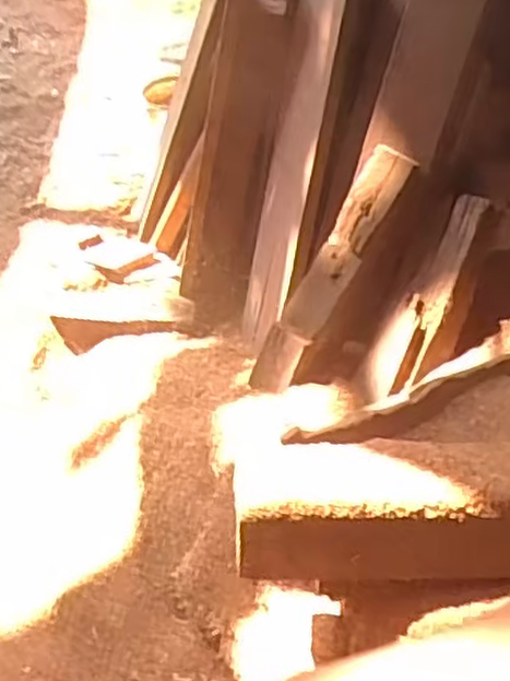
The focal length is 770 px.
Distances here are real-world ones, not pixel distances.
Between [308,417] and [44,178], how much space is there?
4.733 feet

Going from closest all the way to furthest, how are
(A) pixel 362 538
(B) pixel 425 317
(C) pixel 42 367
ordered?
(A) pixel 362 538 → (B) pixel 425 317 → (C) pixel 42 367

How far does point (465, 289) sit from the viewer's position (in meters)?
1.122

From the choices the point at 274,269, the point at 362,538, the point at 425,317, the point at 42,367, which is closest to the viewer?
the point at 362,538

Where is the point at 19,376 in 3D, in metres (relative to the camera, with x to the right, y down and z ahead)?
(-0.490, 0.075, 1.605)

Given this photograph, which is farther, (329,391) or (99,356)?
(99,356)

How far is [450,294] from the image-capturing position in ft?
3.632

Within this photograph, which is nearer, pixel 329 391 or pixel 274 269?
pixel 329 391

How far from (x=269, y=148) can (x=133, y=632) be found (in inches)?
36.07

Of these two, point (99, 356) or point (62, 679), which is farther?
point (99, 356)

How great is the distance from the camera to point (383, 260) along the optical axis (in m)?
1.159

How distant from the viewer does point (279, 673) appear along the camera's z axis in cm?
90.1

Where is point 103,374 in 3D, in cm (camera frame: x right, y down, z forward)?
(-31.5, 7.0, 160.3)

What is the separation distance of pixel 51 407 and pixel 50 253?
480mm

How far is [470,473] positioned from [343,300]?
48.1cm

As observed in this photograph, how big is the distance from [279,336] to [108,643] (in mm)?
516

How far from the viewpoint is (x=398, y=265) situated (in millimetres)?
1183

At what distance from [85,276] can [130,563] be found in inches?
32.28

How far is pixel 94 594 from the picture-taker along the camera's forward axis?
1.158 metres

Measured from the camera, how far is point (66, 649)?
114.2 centimetres

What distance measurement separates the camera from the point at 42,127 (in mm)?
2456

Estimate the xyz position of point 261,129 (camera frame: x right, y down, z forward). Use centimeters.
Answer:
(1.3, -40.6, 148.5)

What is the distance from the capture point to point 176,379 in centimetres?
140.3
